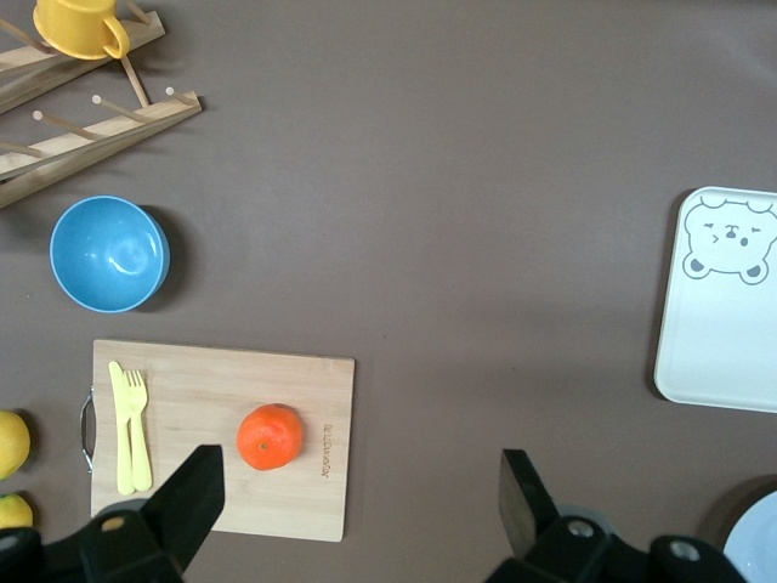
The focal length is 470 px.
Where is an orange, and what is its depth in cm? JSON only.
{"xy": [270, 437], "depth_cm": 53.5}
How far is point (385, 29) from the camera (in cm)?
56.2
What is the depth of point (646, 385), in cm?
58.9
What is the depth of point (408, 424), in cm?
60.0
